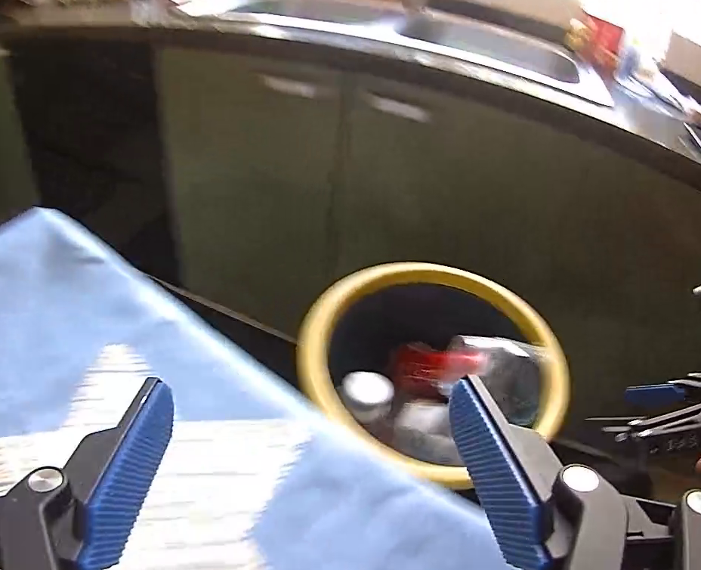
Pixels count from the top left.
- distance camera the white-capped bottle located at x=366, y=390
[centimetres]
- 42.6 centimetres
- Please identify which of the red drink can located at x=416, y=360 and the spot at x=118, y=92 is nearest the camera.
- the red drink can located at x=416, y=360
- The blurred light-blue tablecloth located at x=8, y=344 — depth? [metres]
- 0.276 metres
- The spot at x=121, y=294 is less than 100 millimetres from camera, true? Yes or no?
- no
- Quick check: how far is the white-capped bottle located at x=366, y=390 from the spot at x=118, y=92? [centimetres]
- 83.9 centimetres
